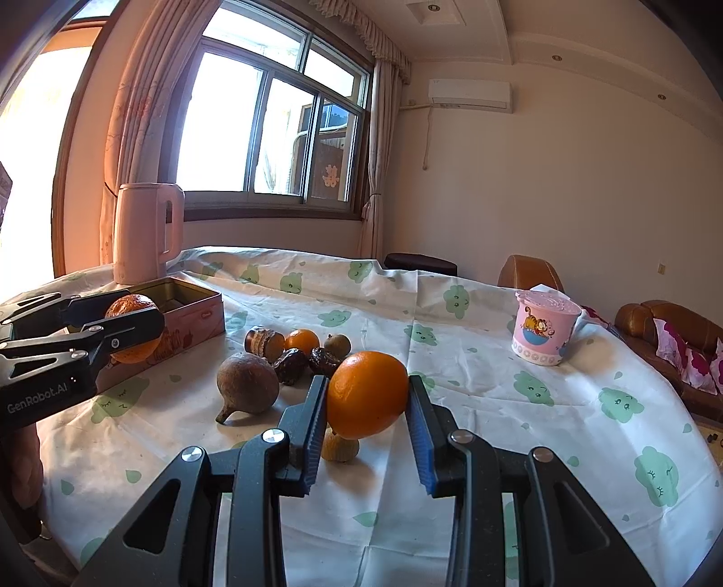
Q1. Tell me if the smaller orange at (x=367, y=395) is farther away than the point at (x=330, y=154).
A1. no

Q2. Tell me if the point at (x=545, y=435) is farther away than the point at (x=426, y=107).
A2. no

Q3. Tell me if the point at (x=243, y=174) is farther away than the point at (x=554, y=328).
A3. yes

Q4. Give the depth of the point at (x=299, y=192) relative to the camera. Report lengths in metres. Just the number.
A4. 1.88

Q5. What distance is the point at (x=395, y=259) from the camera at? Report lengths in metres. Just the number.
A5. 2.16

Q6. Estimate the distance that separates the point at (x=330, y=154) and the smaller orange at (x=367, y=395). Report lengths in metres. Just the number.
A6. 2.37

